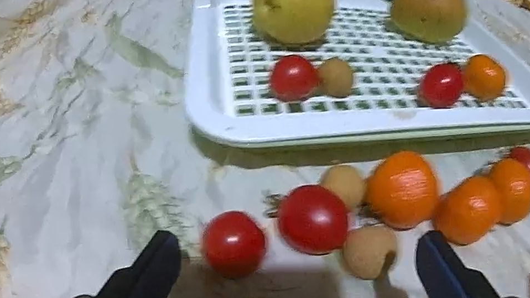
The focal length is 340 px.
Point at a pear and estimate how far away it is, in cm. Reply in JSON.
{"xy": [294, 4], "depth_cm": 23.5}
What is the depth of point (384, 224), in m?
0.169
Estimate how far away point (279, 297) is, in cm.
13.5
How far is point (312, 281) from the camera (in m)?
0.142
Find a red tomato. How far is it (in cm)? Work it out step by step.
Location: (233, 244)
Opposite edges: (211, 220), (255, 269)
Apparent size = √((255 - 211)² + (269 - 220)²) = 66 px
Real size ≈ 2.8 cm
Depth = focal length × real size / apparent size = 340 × 2.8 / 66 = 14.4 cm
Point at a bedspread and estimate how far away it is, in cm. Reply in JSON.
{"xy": [26, 139], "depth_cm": 17.2}
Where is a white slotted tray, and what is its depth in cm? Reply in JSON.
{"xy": [380, 94], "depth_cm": 24.3}
